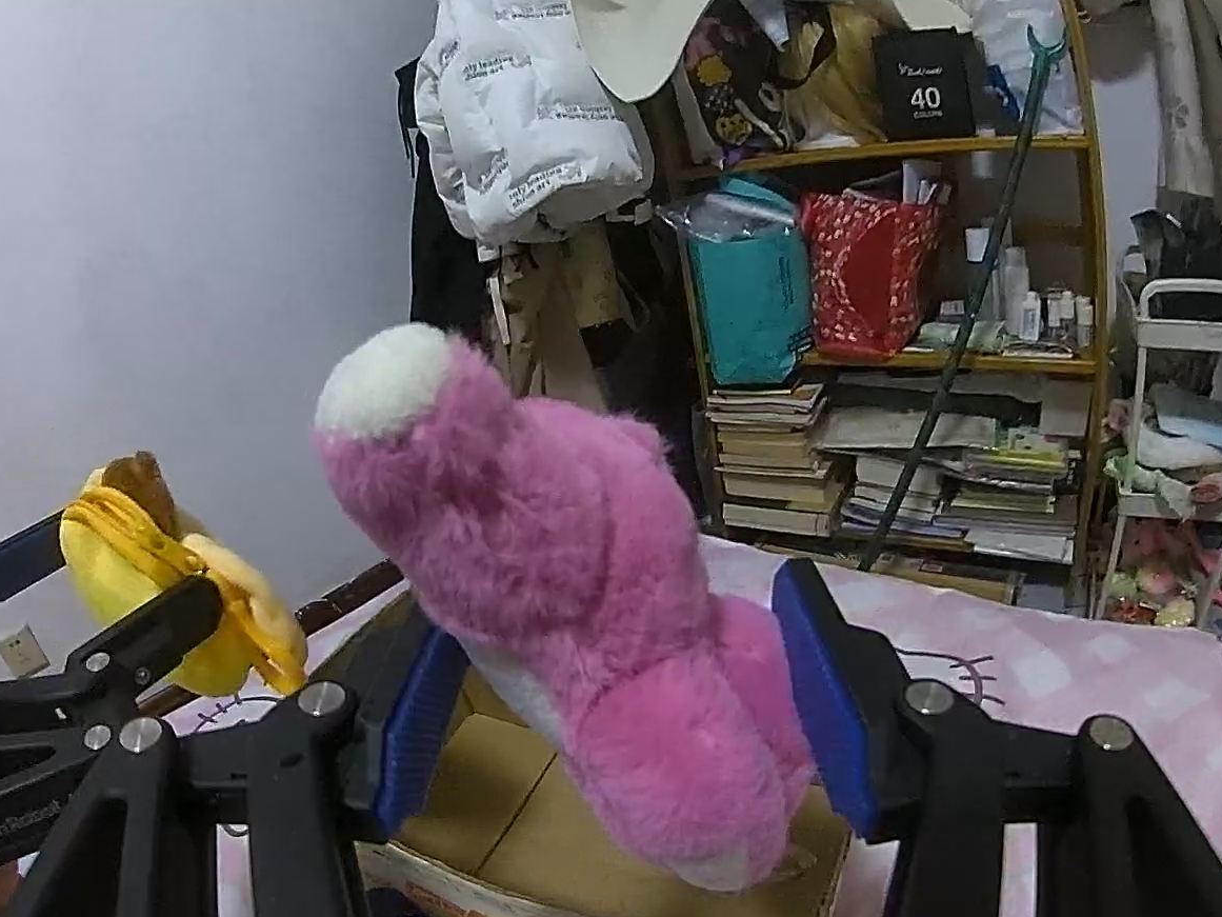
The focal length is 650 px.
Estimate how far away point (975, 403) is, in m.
0.96
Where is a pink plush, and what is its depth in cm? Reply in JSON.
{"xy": [537, 524], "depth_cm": 8.6}
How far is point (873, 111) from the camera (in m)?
0.88
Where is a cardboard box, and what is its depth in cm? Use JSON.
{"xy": [502, 853], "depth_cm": 26.9}
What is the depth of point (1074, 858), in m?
0.05
